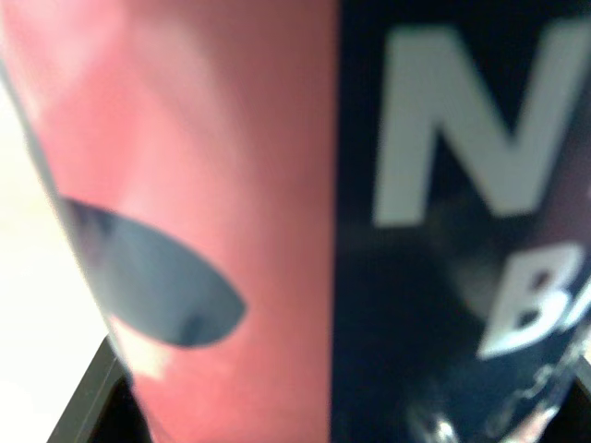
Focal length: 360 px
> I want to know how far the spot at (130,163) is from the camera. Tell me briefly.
4.3 cm from the camera.
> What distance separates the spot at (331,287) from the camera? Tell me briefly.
About 4.6 cm.
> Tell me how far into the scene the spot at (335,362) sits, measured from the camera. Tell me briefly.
Around 5.0 cm.
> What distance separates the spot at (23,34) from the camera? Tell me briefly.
4.1 cm or so.
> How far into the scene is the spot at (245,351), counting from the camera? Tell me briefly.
The depth is 5.1 cm.
